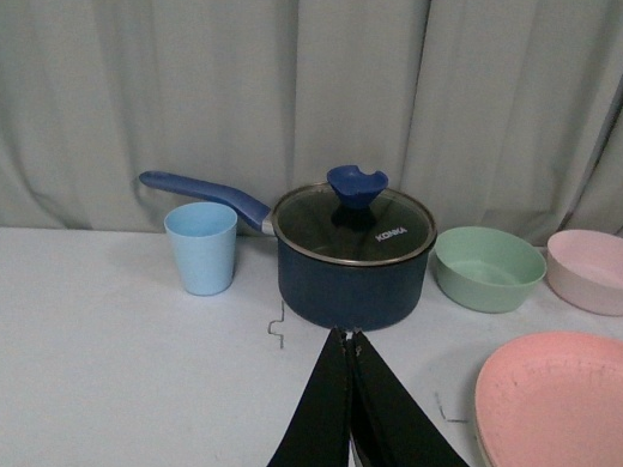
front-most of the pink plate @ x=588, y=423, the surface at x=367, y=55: The pink plate @ x=588, y=423.
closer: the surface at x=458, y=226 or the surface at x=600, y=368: The surface at x=600, y=368.
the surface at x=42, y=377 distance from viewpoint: 42.5 cm.
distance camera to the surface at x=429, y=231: 49.0 cm.
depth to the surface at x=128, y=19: 47.2 cm.
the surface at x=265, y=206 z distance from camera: 54.4 cm.
